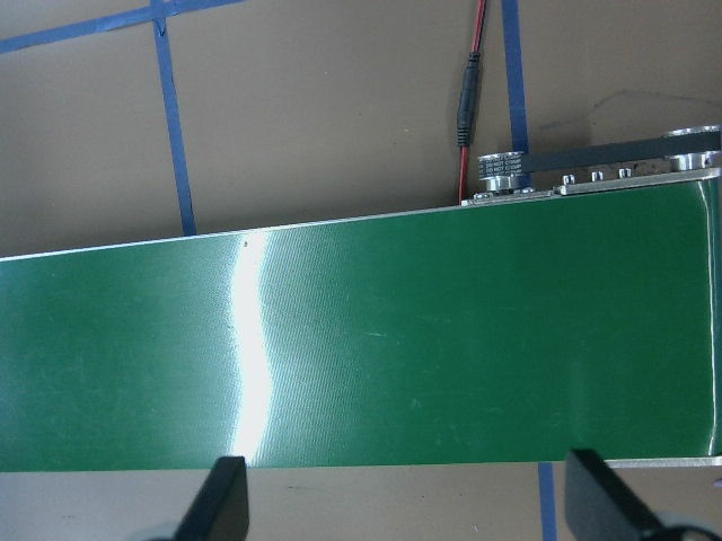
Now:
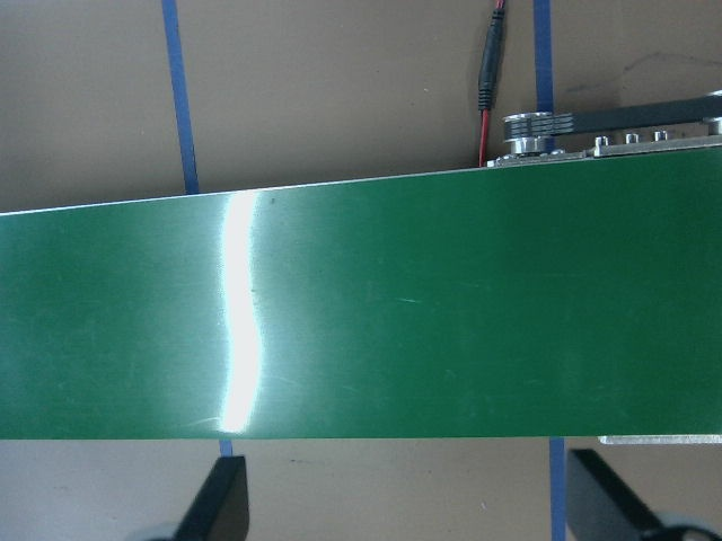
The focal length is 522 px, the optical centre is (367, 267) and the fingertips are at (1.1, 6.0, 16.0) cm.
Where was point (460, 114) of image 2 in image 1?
[441, 152]
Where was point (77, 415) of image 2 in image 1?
[68, 447]
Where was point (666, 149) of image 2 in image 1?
[628, 186]
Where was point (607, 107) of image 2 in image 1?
[576, 145]
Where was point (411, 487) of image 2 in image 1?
[405, 511]
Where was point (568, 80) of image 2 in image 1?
[541, 118]
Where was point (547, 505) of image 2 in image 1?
[538, 527]
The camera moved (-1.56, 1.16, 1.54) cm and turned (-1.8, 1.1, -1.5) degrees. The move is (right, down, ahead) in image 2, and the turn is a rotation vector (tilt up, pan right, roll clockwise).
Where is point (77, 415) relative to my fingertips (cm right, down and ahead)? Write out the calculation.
Match in image 1: (68, 447)
Lens distortion: small, but the shift is too small to rely on once the turn is undone
Depth ≈ 33.1 cm
Right of the camera ≈ -18.5 cm
Down from the camera ≈ 9.5 cm
From the fingertips = (right, down, depth) - fingertips = (-18.5, 9.5, 33.1) - (1.1, 6.0, 16.0) = (-19.6, 3.5, 17.1) cm
Would closing now pinch that exact spot? no
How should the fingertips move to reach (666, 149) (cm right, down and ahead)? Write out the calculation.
Match in image 1: (628, 186)
Lens distortion: small
Corrected for the turn = (628, 186) rotated by (1.8, -1.1, 1.5) degrees = (619, 177)
Parallax in x = 619 - 666 = -47 px
Pixels from centre = 619 - 367 = 252 px
Depth = (focal length * move right - pixels from centre * move ahead) / parallax = (522 * (-1.56) - 252 * 1.54) / (-47) = (-814.32 - 388.08) / (-47) = -1202.4 / (-47) = 25.6 cm
Right of the camera = (x - centre x) * depth / focal length = (666 - 367) * 25.6 / 522 = 14.7 cm
Down from the camera = (y - centre y) * depth / focal length = (149 - 267) * 25.6 / 522 = -5.8 cm
From the fingertips = (right, down, depth) - fingertips = (14.7, -5.8, 25.6) - (1.1, 6.0, 16.0) = (13.6, -11.8, 9.6) cm
Would closing now pinch that exact spot? no
